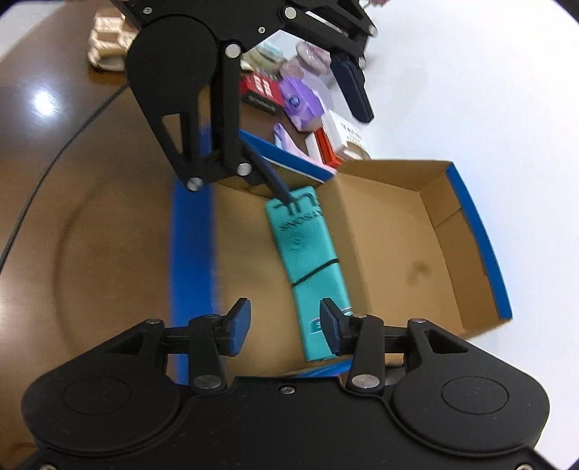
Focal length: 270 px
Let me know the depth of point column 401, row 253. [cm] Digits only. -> 32.0
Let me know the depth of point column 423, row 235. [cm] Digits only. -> 35.7
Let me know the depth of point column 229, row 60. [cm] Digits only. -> 10.4
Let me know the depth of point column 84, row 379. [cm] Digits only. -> 4.7
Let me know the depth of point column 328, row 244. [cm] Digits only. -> 30.4
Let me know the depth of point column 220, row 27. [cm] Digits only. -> 9.2
